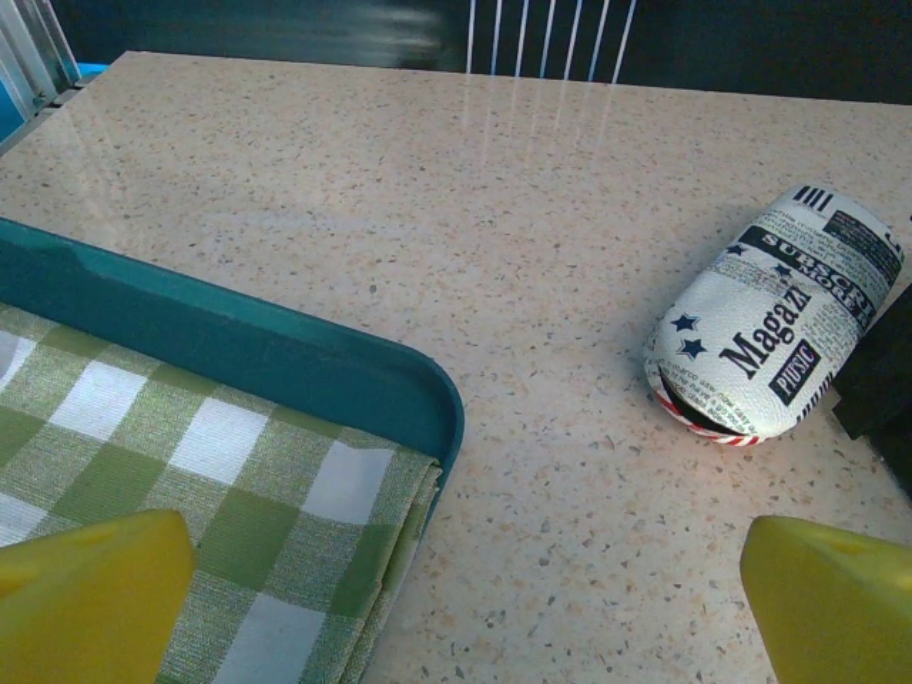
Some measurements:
> Is a small leftward camera yaw a good way to centre the newsprint-patterned pouch?
no
> Suppose the green checked cloth near (173, 472) gets nudged to the left in the picture; would it end up more centred?
no
